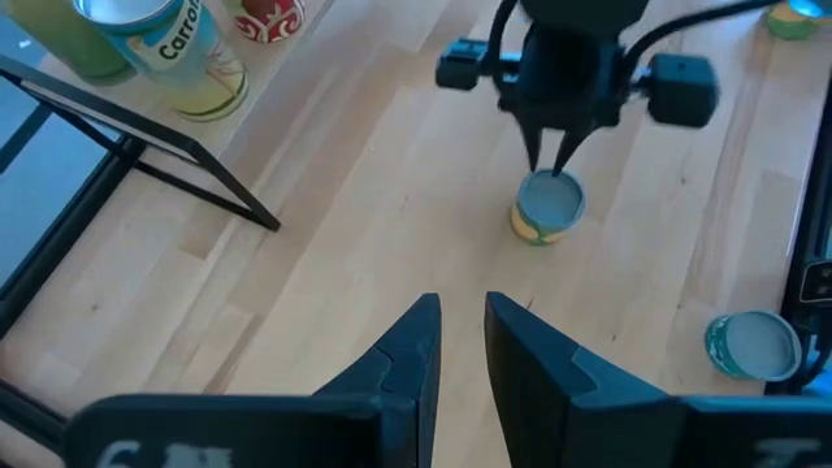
The arm sets a ruler down so it separates the teal can at pixel x=752, y=342 from the silver-topped can at pixel x=163, y=31. Which side of the ruler is the teal can at pixel x=752, y=342 on in the image, left or right?

Right.

Rotate the picture so its left edge becomes the top. Is the teal can at pixel x=752, y=342 now below or above the silver-topped can at pixel x=163, y=31?

Below.

In a depth visualization where nearer surfaces are drawn brighter, which would appear darker, the teal can at pixel x=752, y=342 or the silver-topped can at pixel x=163, y=31?

The teal can.

If a grayscale depth render shows close things white and distant things black, which would be whiter, the teal can at pixel x=752, y=342 or the silver-topped can at pixel x=163, y=31?

The silver-topped can.

